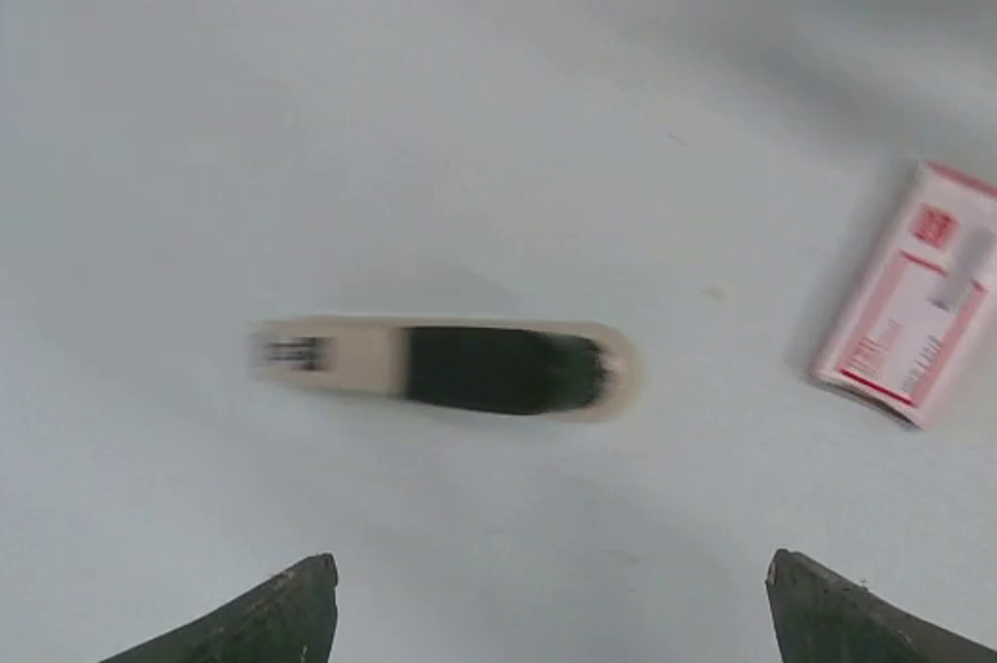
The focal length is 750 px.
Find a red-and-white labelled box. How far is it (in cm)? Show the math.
Position in the image: (961, 239)
Endpoints: (875, 400), (990, 186)
Size in the image = √((990 - 875)² + (400 - 186)²) = 243 px
True size ≈ 7.0 cm
Depth = focal length × true size / size in the image = 750 × 7.0 / 243 = 21.6 cm
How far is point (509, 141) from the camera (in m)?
0.270
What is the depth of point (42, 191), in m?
0.362
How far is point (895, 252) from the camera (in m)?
0.228
